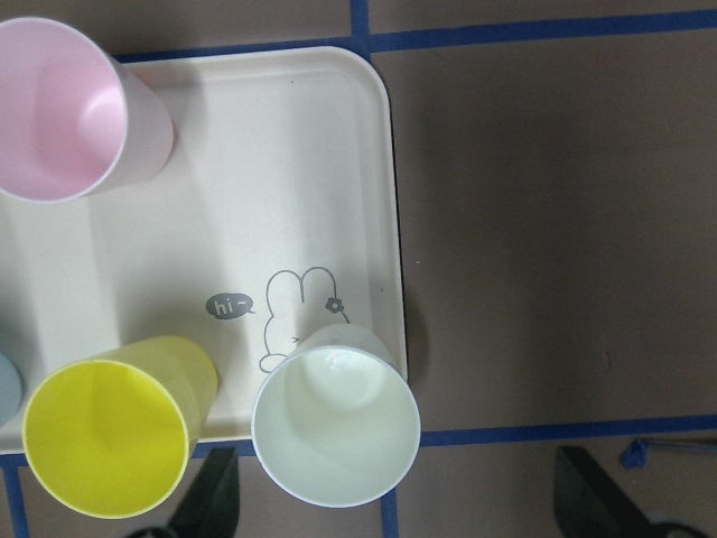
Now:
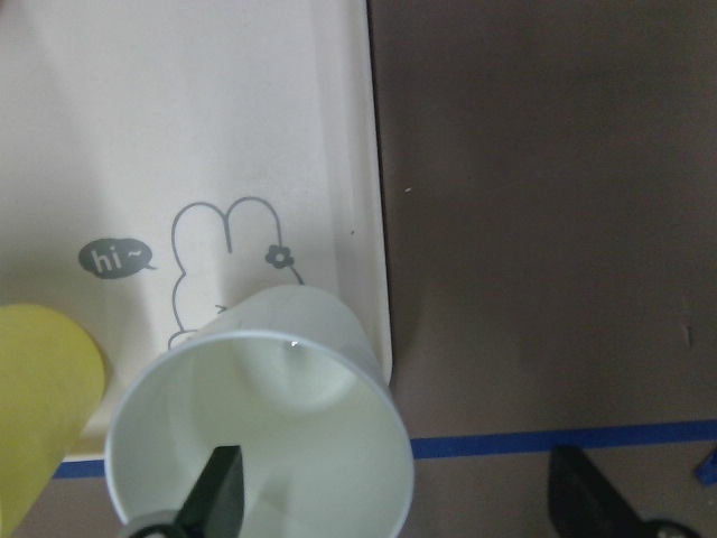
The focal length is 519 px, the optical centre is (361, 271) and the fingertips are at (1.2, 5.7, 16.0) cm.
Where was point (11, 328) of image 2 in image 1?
[174, 350]
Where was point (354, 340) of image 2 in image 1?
[385, 355]
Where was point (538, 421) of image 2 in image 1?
[509, 420]
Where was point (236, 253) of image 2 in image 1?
[307, 303]
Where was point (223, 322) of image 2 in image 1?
[305, 344]
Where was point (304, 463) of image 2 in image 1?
[355, 440]
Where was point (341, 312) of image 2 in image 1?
[375, 340]
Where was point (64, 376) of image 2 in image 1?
[203, 381]
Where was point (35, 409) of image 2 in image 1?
[196, 398]
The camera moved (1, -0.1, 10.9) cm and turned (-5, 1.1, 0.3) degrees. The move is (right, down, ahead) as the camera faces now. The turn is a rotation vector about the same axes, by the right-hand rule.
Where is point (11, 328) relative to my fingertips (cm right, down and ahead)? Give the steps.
Same point in image 1: (174, 350)
Lens distortion: small
With the camera's turn undone = (174, 350) rotated by (5, -1.1, -0.3) degrees = (165, 306)
Parallax in x = 165 - 11 = 154 px
Pixels from centre = 165 - 361 = -196 px
Depth = (focal length * move right - pixels from centre * move ahead) / parallax = (519 * 1 - (-196) * 10.9) / 154 = (519 - (-2136.4)) / 154 = 2655.4 / 154 = 17.2 cm
Right of the camera = (x - centre x) * depth / focal length = (11 - 361) * 17.2 / 519 = -11.6 cm
Down from the camera = (y - centre y) * depth / focal length = (328 - 271) * 17.2 / 519 = 1.9 cm
From the fingertips = (right, down, depth) - fingertips = (-11.6, 1.9, 17.2) - (1.2, 5.7, 16.0) = (-12.8, -3.8, 1.2) cm
Would the fingertips close on that exact spot? no
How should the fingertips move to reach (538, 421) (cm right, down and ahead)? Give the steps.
Same point in image 1: (509, 420)
Lens distortion: small
With the camera's turn undone = (509, 420) rotated by (5, -1.1, -0.3) degrees = (496, 371)
Parallax in y = 371 - 421 = -50 px
Pixels from centre = 371 - 271 = 100 px
Depth = (focal length * move down - pixels from centre * move ahead) / parallax = (519 * (-0.1) - 100 * 10.9) / (-50) = (-51.9 - 1090) / (-50) = -1141.9 / (-50) = 22.8 cm
Right of the camera = (x - centre x) * depth / focal length = (538 - 361) * 22.8 / 519 = 7.8 cm
Down from the camera = (y - centre y) * depth / focal length = (421 - 271) * 22.8 / 519 = 6.6 cm
From the fingertips = (right, down, depth) - fingertips = (7.8, 6.6, 22.8) - (1.2, 5.7, 16.0) = (6.6, 0.9, 6.8) cm
Would the fingertips close on that exact spot? no
